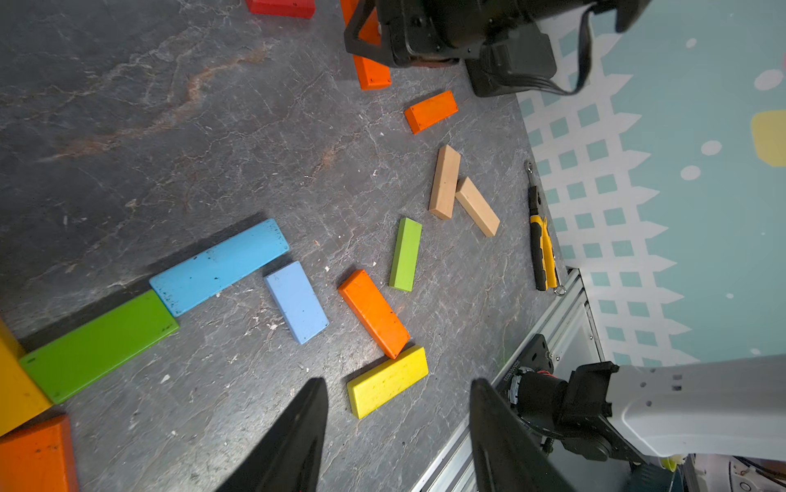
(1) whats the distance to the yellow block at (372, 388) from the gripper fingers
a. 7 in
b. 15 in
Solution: a. 7 in
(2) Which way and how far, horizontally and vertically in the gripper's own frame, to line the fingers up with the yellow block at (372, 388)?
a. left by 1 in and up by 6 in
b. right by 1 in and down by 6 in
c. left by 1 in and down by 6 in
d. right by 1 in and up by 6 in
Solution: c. left by 1 in and down by 6 in
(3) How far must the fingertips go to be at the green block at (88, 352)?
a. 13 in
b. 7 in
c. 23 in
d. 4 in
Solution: b. 7 in
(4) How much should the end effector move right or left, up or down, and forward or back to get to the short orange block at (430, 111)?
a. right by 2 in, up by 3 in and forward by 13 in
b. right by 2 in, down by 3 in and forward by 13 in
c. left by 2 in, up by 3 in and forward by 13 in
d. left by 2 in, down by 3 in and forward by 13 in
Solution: a. right by 2 in, up by 3 in and forward by 13 in
